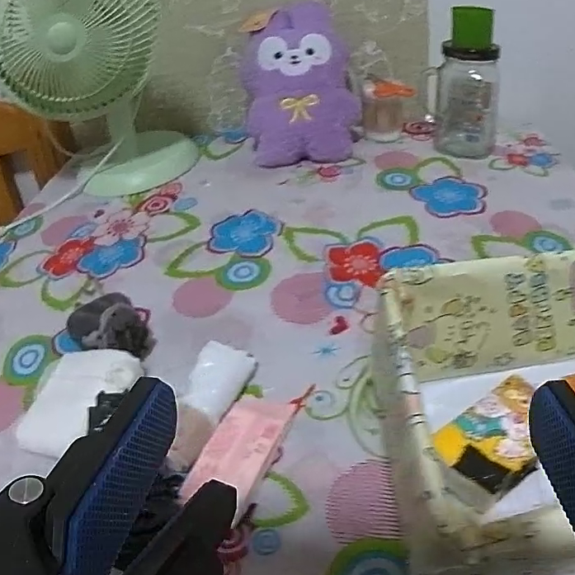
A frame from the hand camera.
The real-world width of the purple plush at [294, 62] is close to 12.5cm.
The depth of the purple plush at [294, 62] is 58.8cm.
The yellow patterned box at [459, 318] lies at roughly 28.5cm from the camera.
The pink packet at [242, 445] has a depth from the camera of 28.0cm.
